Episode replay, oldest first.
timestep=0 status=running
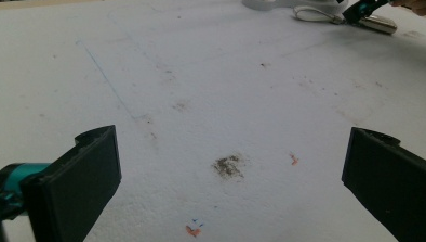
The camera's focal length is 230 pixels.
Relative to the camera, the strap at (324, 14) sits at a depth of 43.4 centimetres.
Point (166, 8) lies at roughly 36.8 centimetres from the camera.
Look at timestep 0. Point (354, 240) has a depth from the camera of 15.1 centimetres.
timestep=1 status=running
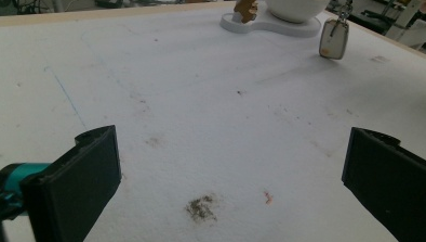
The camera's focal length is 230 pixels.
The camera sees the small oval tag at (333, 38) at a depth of 38.2 centimetres.
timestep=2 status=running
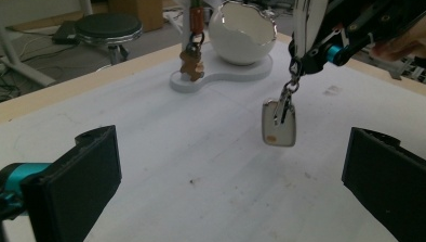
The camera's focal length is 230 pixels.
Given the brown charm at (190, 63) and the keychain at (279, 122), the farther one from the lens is the brown charm.
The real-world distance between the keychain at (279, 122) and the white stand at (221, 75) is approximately 20.4 centimetres.
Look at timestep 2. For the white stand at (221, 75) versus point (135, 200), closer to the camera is point (135, 200).
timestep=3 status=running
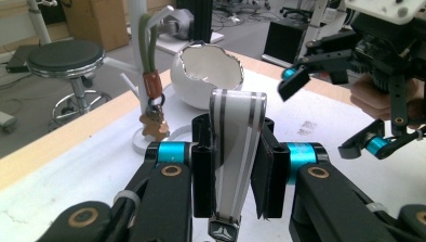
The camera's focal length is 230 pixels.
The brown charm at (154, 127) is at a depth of 34.0 centimetres.
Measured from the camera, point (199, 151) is 8.1 centimetres away.
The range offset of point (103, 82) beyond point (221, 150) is 156.2 centimetres.
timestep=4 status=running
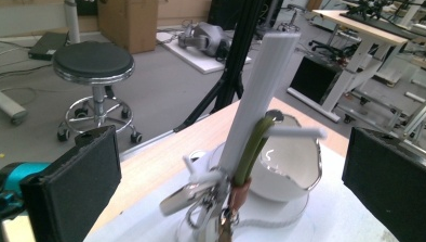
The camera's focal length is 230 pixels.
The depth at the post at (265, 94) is 15.6 centimetres.
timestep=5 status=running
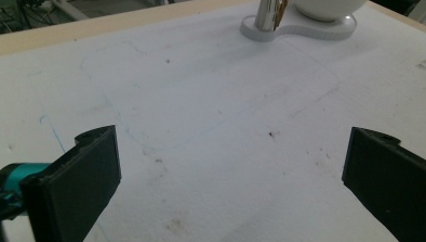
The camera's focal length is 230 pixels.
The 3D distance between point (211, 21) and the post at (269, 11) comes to 9.5 centimetres.
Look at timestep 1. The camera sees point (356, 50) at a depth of 47.3 centimetres.
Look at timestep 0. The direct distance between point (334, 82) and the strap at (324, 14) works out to 22.3 centimetres.
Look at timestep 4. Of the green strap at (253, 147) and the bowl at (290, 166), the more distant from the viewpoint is the bowl.
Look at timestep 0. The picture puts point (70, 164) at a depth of 6.2 centimetres.
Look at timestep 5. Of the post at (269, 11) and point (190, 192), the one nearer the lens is point (190, 192).
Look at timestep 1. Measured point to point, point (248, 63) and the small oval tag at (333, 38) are 15.6 centimetres apart.
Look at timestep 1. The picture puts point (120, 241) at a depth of 14.4 centimetres.
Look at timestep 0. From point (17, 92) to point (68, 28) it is 12.6 centimetres.
